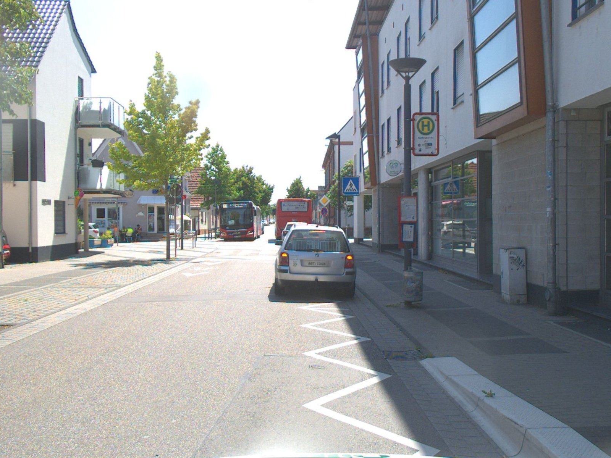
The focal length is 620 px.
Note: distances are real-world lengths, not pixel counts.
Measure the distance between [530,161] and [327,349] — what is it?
5935 mm

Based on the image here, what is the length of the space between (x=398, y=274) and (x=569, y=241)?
8080 mm

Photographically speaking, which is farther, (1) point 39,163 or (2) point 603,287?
(1) point 39,163

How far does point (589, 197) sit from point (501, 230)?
119 inches

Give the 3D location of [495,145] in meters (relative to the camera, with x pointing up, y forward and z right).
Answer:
(1.68, 13.06, 4.03)

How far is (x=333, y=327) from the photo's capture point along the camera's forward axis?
9184mm

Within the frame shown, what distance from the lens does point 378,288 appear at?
14589 millimetres

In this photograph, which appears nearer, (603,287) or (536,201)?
(603,287)

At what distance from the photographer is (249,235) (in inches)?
1830

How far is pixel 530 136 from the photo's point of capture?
443 inches

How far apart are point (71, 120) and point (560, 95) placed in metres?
23.7

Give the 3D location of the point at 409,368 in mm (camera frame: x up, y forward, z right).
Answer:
(-1441, 6695, 1124)

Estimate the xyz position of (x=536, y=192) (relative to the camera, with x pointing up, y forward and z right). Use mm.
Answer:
(622, 10966, 4112)

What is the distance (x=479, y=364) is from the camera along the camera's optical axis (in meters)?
6.53

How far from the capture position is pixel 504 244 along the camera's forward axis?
12.6 m

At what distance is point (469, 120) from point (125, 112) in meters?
15.6

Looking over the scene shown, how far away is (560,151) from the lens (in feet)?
32.7

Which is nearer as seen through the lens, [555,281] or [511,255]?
[555,281]

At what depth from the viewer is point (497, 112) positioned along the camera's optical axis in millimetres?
12798

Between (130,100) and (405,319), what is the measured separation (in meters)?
18.9

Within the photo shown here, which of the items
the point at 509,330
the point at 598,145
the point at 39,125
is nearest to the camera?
the point at 509,330

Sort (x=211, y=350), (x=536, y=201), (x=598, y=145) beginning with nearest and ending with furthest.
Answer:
1. (x=211, y=350)
2. (x=598, y=145)
3. (x=536, y=201)

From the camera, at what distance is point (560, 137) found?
9953 millimetres
